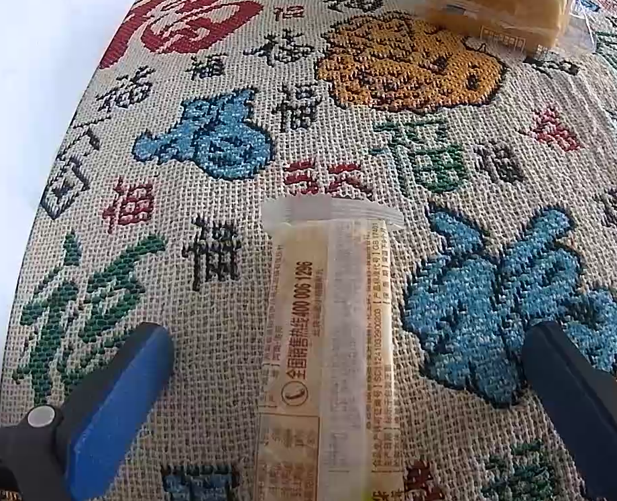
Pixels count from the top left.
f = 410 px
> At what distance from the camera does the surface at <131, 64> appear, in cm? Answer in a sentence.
The distance from the camera to the surface at <131, 64> is 19.6 cm.
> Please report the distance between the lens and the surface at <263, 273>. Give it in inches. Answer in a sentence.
The distance between the lens and the surface at <263, 273> is 5.1 in.
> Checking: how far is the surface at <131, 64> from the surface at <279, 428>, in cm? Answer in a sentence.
A straight line from the surface at <131, 64> to the surface at <279, 428> would be 19.9 cm long.
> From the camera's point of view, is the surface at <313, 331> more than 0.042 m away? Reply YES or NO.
YES
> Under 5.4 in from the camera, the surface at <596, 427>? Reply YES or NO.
YES
